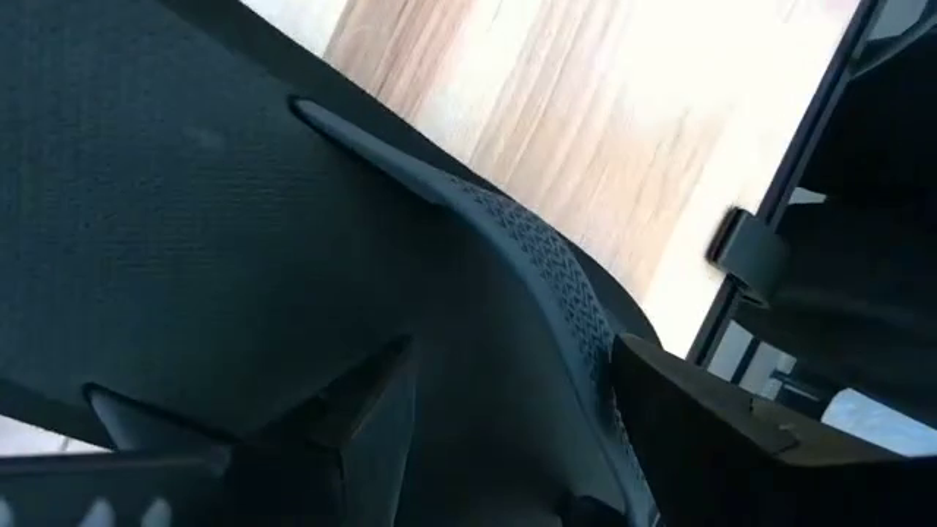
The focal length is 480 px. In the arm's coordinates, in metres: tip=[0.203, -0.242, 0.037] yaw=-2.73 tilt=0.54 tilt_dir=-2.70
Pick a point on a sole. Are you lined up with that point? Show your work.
Sole: at (174, 220)
Where the gripper would land: (463, 313)
Gap right in the picture ≈ -0.063 m
Gap up in the picture ≈ 0.031 m
Picture right, in the arm's axes = (cos(yaw), sin(yaw)) = (cos(-2.73), sin(-2.73)) = (-0.916, -0.400)
Picture up, in the arm's axes = (-sin(yaw), cos(yaw)) = (0.400, -0.916)
Move = gap right × picture right + gap up × picture up = -0.063 × (-0.916, -0.400) + 0.031 × (0.400, -0.916) = (0.070, -0.003) m
Target = tip + move = (0.203, -0.242) + (0.070, -0.003) = (0.273, -0.245) m
Length of the move = √(0.070² + (-0.003)²) = 0.070 m
Lined up (within 0.02 m)? 0.070 ≥ 0.02, so no
